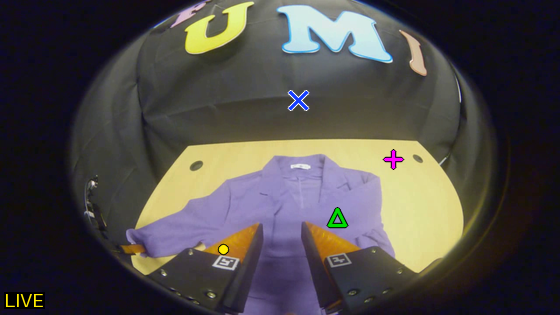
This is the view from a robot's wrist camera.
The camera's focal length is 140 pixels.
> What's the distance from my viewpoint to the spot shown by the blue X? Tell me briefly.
Looks like 16.8 in.
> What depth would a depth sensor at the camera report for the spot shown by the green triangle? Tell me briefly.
9.7 in.
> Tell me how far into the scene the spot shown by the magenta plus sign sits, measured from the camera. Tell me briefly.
15.6 in or so.
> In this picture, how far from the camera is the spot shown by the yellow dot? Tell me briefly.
Roughly 3.2 in from the viewpoint.
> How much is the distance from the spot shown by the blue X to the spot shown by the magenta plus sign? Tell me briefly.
Somewhere around 16.6 in.
